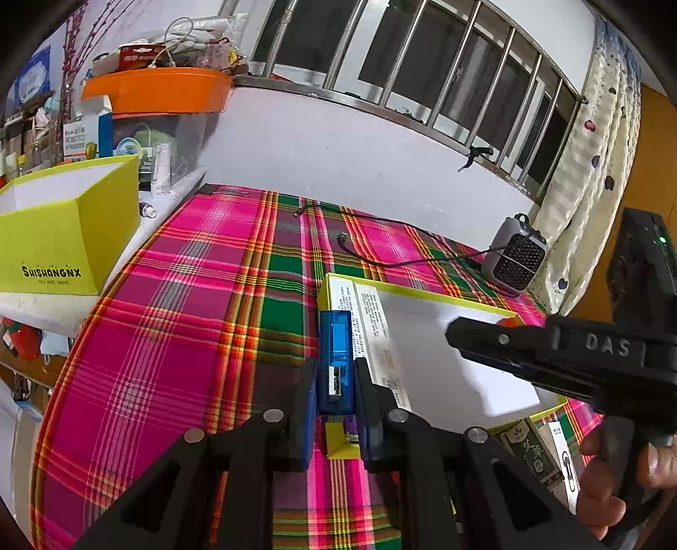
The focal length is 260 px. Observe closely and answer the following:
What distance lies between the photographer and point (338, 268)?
0.313 metres

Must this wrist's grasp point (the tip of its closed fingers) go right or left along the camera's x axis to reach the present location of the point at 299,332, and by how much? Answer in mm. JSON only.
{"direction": "left", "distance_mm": 31}

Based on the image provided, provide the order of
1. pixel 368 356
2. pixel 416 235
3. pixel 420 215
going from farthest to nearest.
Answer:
1. pixel 420 215
2. pixel 416 235
3. pixel 368 356

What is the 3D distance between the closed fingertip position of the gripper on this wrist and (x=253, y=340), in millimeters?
96

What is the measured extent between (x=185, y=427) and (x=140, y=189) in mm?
426

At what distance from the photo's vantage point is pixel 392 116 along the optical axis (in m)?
0.513

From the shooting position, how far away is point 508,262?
0.404 meters

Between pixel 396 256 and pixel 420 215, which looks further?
pixel 420 215

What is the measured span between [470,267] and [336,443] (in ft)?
1.469

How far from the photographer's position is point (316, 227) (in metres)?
0.384

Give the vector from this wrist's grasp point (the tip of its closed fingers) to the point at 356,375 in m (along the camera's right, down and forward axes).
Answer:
(0.009, -0.001, -0.021)

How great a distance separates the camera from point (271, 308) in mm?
232

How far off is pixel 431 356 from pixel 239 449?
218 mm

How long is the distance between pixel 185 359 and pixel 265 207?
297mm

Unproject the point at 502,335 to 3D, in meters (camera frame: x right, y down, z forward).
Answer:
(0.067, 0.015, 0.091)

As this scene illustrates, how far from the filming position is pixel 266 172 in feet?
1.837

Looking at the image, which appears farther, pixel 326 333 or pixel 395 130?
pixel 395 130

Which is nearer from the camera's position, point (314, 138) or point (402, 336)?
point (402, 336)

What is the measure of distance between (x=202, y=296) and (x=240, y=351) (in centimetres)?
6.9

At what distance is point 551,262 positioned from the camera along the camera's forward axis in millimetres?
723

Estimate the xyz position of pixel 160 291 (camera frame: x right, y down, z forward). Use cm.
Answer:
(-16.2, -0.6, 20.1)

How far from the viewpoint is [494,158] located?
0.648m

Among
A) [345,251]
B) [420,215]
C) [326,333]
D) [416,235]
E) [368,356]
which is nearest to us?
[326,333]

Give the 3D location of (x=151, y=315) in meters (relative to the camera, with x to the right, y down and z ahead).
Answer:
(-0.156, 0.015, 0.180)

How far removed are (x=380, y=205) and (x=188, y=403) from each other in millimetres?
653

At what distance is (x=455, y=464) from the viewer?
0.064 meters

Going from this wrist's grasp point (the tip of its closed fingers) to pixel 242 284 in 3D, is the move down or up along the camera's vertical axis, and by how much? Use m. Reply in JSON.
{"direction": "up", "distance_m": 0.048}
